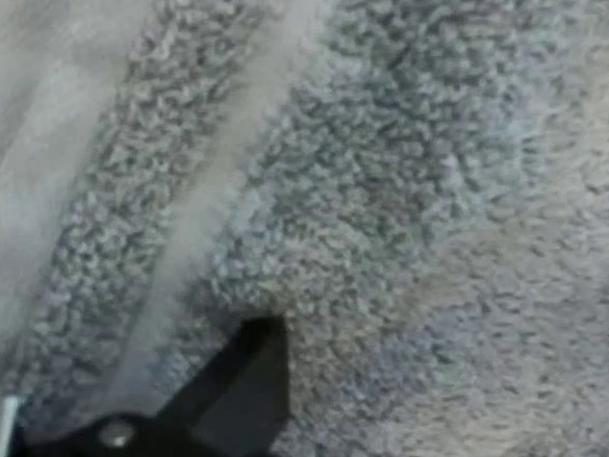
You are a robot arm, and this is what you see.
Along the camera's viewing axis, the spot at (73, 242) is 14 cm out.
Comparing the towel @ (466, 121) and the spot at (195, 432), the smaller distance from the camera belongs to the spot at (195, 432).
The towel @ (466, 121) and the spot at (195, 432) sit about 8 cm from each other.
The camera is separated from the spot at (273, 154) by 14 cm.
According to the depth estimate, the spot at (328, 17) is 14 cm from the camera.
